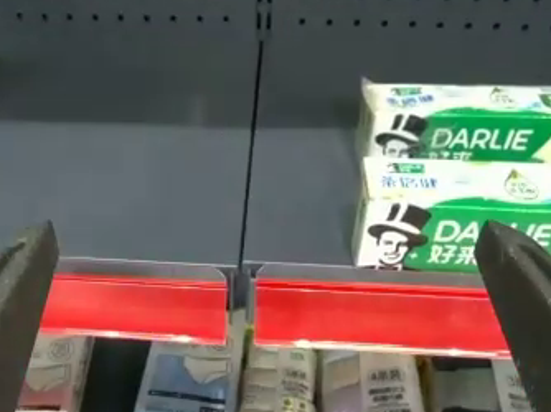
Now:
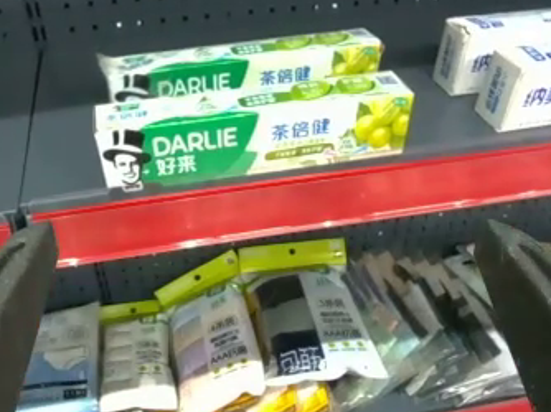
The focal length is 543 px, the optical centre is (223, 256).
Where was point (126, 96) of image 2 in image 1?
[389, 139]
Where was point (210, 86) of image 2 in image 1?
[500, 143]
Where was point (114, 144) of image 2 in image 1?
[388, 219]
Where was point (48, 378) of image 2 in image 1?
[185, 388]
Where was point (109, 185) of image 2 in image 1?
[360, 262]
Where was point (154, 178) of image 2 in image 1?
[419, 264]
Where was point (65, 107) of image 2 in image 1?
[294, 128]
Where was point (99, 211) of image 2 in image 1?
[342, 291]
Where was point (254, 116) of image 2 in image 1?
out of view
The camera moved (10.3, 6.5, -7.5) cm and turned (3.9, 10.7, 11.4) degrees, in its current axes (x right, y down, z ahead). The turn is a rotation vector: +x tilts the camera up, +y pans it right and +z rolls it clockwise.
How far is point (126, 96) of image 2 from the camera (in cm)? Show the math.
Same point in image 1: (389, 139)
Lens distortion: small
Corrected for the turn = (389, 139) rotated by (-3.9, -10.7, -11.4) degrees = (261, 161)
Disparity in x = 261 − 126 = 135 px
Pixels from centre = 261 − 223 = 38 px
Depth = (focal length × move right − pixels from centre × move ahead) ÷ disparity = (543 × 10.3 − 38 × (-7.5)) ÷ 135 = (5592.9 − (-285)) ÷ 135 = 5877.9 ÷ 135 = 43.5 cm
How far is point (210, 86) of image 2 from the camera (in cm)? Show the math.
Same point in image 1: (500, 143)
Lens distortion: small
Corrected for the turn = (500, 143) rotated by (-3.9, -10.7, -11.4) degrees = (359, 149)
Disparity in x = 359 − 210 = 149 px
Pixels from centre = 359 − 223 = 136 px
Depth = (focal length × move right − pixels from centre × move ahead) ÷ disparity = (543 × 10.3 − 136 × (-7.5)) ÷ 149 = (5592.9 − (-1020)) ÷ 149 = 6612.9 ÷ 149 = 44.4 cm
